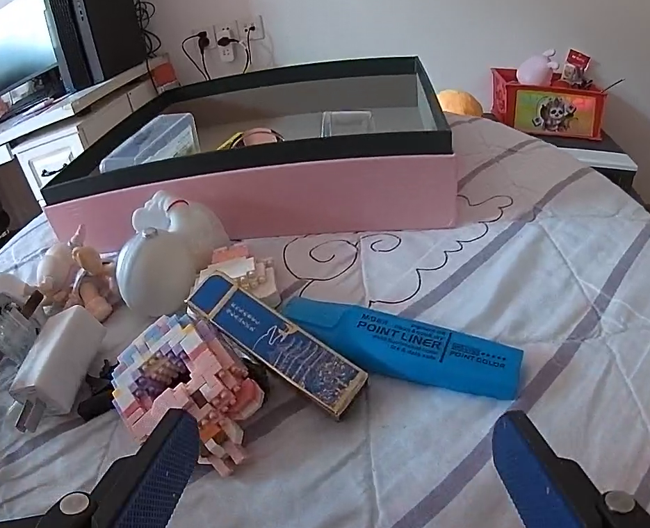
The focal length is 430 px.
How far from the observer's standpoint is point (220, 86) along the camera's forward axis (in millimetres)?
431

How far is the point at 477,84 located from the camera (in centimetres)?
126.7

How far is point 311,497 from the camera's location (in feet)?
0.418

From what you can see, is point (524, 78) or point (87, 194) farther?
point (524, 78)

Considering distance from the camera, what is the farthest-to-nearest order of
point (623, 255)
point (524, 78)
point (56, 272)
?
point (524, 78)
point (56, 272)
point (623, 255)

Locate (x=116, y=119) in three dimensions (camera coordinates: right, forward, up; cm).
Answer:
(-62.0, 112.2, 44.3)

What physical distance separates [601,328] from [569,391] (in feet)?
0.137

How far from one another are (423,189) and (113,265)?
177 mm

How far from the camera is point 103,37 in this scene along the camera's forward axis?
1048 mm

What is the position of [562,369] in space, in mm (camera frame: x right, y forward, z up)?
(95, 149, -41)

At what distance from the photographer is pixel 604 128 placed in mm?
1241

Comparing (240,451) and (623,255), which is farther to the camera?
(623,255)

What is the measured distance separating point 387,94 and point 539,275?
0.292m

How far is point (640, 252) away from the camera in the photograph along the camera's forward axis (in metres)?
0.197

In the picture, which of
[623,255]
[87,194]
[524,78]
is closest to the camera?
[623,255]

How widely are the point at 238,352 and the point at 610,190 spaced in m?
0.271

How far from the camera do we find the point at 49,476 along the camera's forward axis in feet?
0.456

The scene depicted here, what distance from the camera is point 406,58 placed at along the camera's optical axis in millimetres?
396

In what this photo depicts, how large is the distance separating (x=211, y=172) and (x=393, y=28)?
122.3 cm

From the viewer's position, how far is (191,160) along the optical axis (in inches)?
9.34

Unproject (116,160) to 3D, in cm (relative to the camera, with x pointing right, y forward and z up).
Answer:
(-13.8, 25.5, 7.1)

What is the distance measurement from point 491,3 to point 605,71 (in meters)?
0.458

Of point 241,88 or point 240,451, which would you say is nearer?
point 240,451
